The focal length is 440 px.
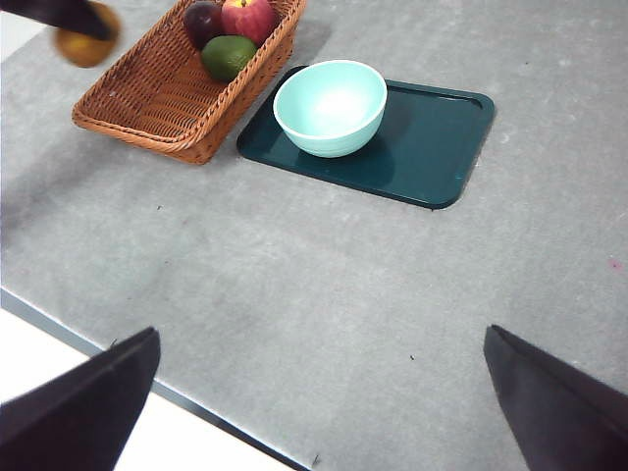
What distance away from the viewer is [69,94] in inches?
25.86

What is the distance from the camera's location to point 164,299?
432 mm

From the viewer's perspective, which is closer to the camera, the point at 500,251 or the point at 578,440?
the point at 578,440

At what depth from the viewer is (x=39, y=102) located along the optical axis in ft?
2.162

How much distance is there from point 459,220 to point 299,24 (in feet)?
1.341

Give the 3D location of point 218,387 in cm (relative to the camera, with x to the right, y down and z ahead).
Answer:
(-8.8, 12.9, 37.6)

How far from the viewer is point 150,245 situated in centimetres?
47.3

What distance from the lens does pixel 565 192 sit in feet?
1.378

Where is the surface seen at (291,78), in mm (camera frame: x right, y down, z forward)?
(-33, -170, 485)

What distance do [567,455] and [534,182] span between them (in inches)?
15.38

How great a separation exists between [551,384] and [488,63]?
20.70 inches

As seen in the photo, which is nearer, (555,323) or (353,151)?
(555,323)

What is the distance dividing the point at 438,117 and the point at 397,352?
0.274 metres

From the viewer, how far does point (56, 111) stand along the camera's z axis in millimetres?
638

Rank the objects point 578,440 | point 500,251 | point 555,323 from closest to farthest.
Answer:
point 578,440
point 555,323
point 500,251

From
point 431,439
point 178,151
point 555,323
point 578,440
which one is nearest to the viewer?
point 578,440

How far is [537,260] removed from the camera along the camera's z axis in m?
0.388

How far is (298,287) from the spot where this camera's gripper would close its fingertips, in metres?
0.292

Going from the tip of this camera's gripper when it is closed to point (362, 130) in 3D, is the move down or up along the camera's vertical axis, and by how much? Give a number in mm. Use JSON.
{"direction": "up", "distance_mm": 132}

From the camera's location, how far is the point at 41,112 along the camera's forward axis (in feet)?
2.115

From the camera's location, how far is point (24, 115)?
64.8 cm

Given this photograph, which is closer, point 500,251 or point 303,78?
point 500,251

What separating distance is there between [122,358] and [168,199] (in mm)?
429

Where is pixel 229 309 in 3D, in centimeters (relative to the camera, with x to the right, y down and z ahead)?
(-8.7, 7.1, 41.4)

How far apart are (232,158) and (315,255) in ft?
0.583

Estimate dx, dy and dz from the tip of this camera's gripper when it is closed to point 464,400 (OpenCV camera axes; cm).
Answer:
(10.7, 9.7, 21.4)

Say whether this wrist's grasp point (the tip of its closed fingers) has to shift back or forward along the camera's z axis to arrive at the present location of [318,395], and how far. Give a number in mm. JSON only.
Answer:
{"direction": "forward", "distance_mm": 234}
